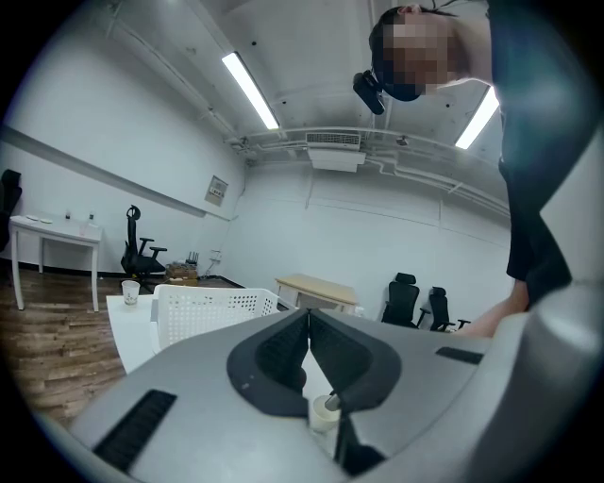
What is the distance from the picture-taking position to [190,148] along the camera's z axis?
6.108 ft

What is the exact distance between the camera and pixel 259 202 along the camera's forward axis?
3105mm

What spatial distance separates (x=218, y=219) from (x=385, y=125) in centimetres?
370.9

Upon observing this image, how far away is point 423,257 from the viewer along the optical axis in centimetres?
209.0

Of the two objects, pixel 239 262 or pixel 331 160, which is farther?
pixel 239 262

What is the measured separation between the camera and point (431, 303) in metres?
1.77

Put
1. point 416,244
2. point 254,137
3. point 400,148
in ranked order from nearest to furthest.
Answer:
point 400,148
point 416,244
point 254,137

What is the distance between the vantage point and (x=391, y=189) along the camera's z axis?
240.8cm

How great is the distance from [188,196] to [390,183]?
3.81m

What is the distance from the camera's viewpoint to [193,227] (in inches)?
94.62

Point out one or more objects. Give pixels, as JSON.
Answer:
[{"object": "cup", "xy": [326, 410]}]

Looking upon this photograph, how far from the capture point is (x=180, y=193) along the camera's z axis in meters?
1.98

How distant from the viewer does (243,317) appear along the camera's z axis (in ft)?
1.42

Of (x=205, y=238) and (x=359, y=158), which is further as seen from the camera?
(x=205, y=238)

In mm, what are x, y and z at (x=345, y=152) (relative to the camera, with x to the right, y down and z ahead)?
(666, -1417, 2034)

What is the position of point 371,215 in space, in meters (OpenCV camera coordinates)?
(1.222, -0.453, 2.445)

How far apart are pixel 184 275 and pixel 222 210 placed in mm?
1582

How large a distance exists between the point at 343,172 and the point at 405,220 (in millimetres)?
1517
